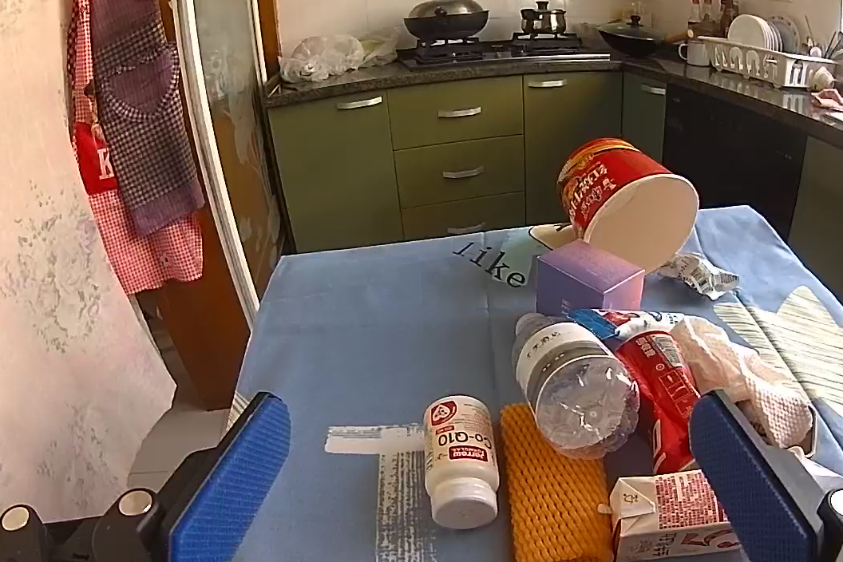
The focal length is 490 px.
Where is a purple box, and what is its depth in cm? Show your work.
Position in the image: (577, 276)
Endpoints: (535, 278), (643, 275)
Span in pixels = sqrt((643 - 535)**2 + (278 - 275)**2) = 108 px
Physical span ~ 9.4 cm
Distance = focal length * physical span / span in pixels = 490 * 9.4 / 108 = 42.6 cm
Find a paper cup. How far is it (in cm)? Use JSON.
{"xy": [627, 204], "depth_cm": 45.2}
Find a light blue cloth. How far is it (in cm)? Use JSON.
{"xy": [360, 338], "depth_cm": 45.8}
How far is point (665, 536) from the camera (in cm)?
22.4
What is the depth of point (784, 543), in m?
0.062
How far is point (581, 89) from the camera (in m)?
1.672
